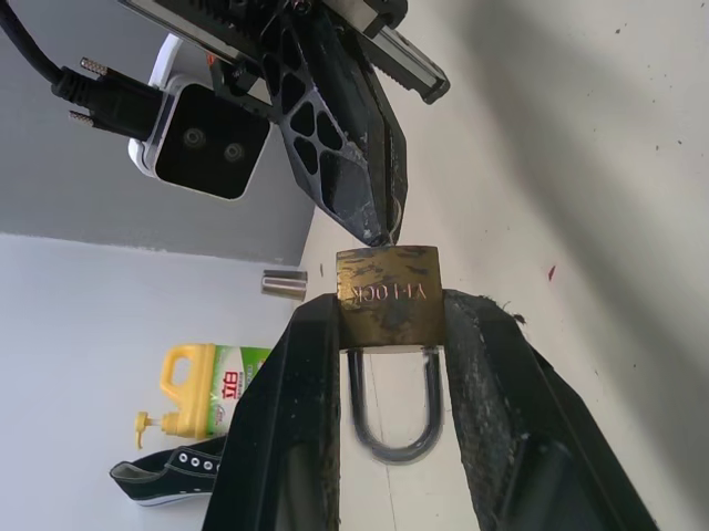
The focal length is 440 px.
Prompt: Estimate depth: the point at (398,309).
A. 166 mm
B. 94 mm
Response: B

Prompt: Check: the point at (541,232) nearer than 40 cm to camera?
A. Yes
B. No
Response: A

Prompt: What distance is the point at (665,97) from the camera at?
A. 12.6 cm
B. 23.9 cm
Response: A

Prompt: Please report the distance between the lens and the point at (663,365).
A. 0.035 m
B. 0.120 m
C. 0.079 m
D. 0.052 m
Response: B

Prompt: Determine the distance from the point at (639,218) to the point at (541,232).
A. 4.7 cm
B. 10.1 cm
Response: A

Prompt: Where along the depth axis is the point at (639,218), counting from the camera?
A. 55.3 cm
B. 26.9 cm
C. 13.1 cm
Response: C

